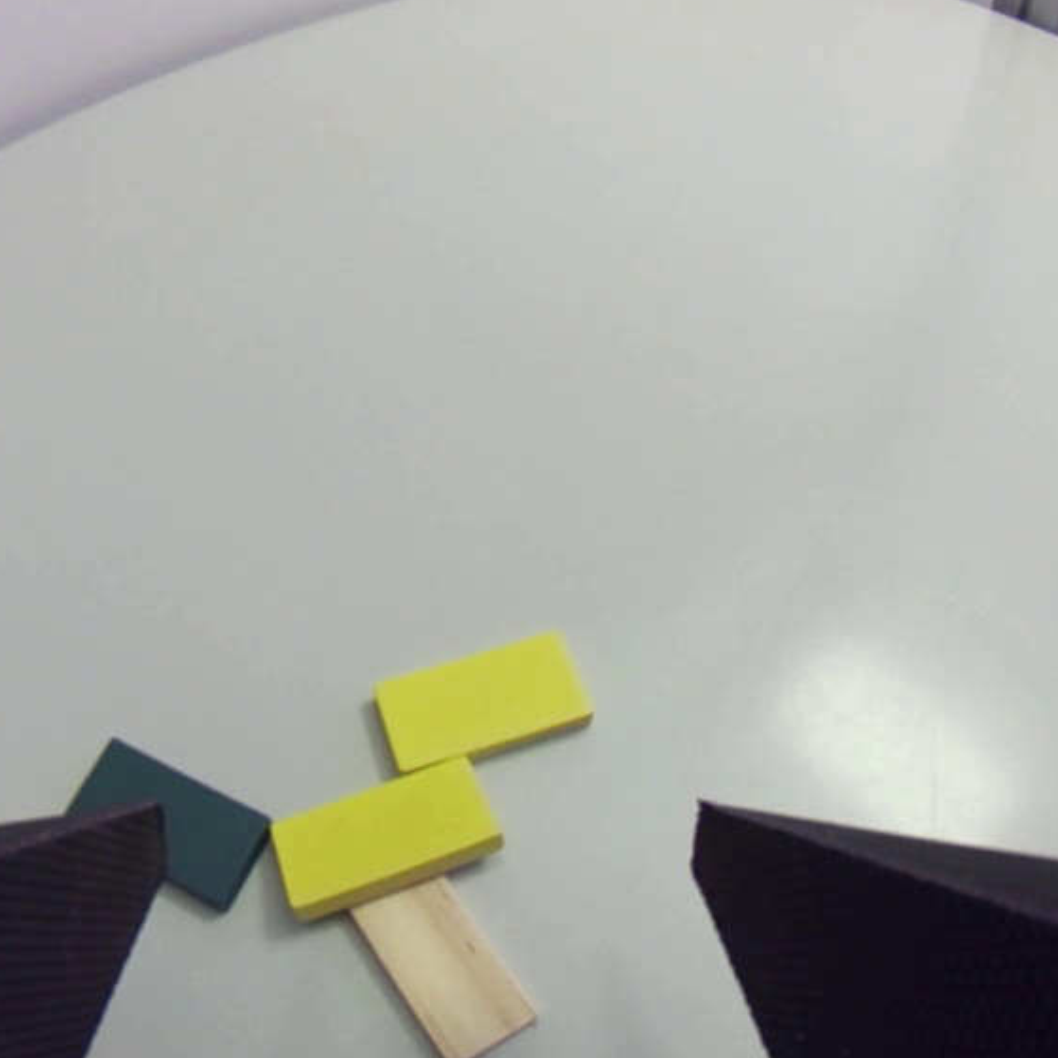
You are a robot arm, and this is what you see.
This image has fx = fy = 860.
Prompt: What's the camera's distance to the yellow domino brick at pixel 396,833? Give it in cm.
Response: 16.1 centimetres.

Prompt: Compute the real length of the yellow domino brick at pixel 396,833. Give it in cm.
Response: 4.2 centimetres.

